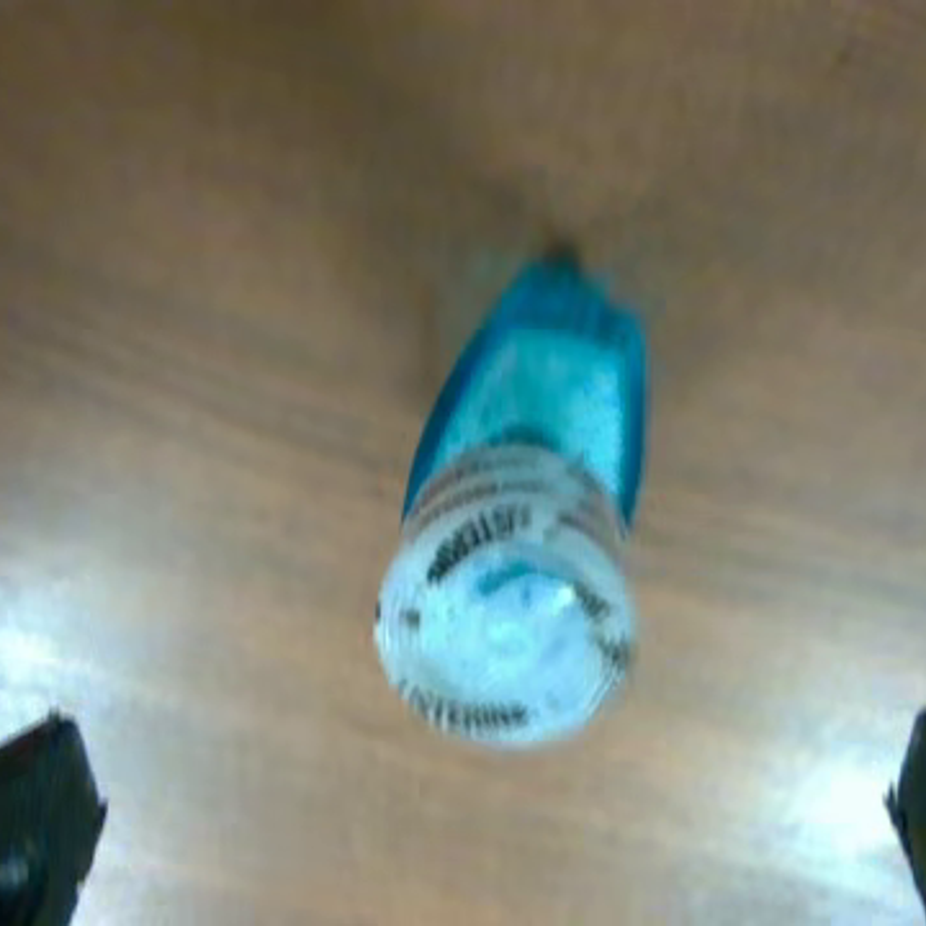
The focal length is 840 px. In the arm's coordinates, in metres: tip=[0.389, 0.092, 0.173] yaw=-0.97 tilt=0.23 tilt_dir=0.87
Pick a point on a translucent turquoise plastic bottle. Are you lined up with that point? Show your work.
Translucent turquoise plastic bottle: at (505, 608)
Where the gripper would land: (500, 733)
Error right in the picture ≈ 0.000 m
Error up in the picture ≈ 0.017 m
Picture right, in the arm's axes = (cos(yaw), sin(yaw)) = (cos(-0.97), sin(-0.97)) = (0.565, -0.825)
Picture up, in the arm's axes = (-sin(yaw), cos(yaw)) = (0.825, 0.565)
Move = error right · picture right + error up · picture up = 0.000 · (0.565, -0.825) + 0.017 · (0.825, 0.565) = (0.014, 0.010) m
Goal = tip + move = (0.389, 0.092) + (0.014, 0.010) = (0.403, 0.102) m
Distance to move = √(0.014² + 0.010²) = 0.017 m
Lined up (within 0.02 m)? 0.017 < 0.02, so yes
